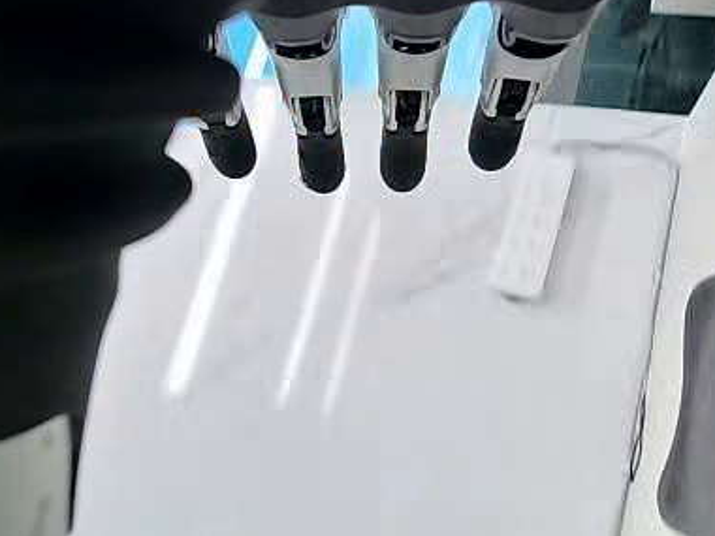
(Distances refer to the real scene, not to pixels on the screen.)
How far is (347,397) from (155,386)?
0.300 metres

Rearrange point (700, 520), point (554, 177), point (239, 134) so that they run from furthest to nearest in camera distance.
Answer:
point (554, 177)
point (700, 520)
point (239, 134)

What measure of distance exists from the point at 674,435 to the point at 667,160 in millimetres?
434

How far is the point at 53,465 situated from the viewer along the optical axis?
63mm

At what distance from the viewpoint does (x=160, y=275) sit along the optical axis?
0.946 m

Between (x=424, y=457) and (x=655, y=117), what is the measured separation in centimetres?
58.2

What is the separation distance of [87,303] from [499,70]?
114mm

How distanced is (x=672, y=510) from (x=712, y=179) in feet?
1.162

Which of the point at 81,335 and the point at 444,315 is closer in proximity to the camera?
the point at 81,335

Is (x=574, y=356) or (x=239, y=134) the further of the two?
(x=574, y=356)

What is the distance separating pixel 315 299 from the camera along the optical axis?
0.878m

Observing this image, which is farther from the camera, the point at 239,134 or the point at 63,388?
the point at 239,134

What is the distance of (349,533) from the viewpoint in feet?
2.552

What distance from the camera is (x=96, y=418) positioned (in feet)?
2.948

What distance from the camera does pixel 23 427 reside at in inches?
2.28

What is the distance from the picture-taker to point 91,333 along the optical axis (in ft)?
0.208

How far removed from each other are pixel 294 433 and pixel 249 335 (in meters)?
0.160

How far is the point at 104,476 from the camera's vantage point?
87.1cm

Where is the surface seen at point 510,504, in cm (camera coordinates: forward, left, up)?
(74.7, -19.3, -29.9)

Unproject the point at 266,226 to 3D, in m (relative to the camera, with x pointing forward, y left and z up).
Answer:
(0.931, 0.144, 0.064)

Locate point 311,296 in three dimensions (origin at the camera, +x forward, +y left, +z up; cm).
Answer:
(88.0, 6.8, -4.4)

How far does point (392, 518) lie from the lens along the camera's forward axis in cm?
77.1

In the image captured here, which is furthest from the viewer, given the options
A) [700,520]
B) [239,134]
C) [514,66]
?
[700,520]
